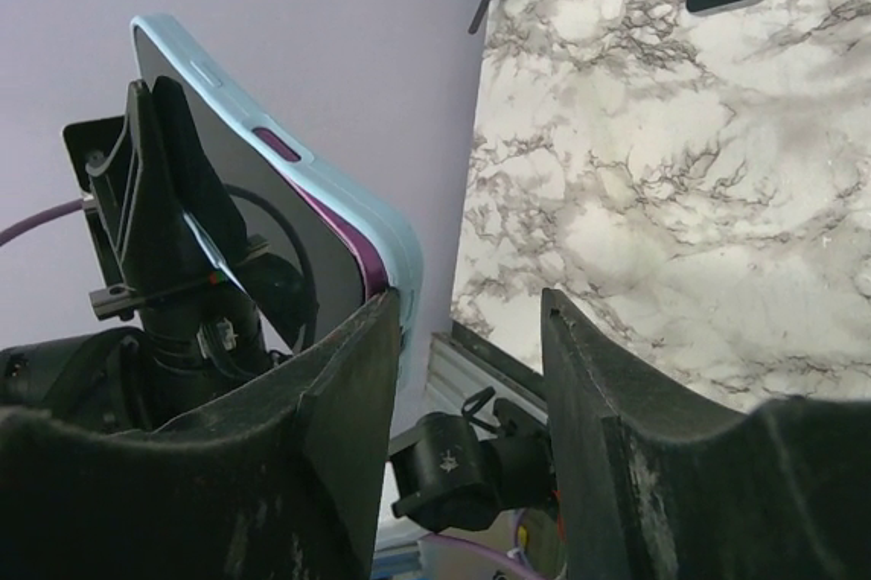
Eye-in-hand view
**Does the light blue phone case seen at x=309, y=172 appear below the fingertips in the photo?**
No.

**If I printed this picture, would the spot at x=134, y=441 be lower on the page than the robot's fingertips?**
Yes.

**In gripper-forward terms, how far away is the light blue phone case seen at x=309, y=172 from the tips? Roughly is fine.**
Something like 3 centimeters.

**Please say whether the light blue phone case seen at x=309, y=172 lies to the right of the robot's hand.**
no

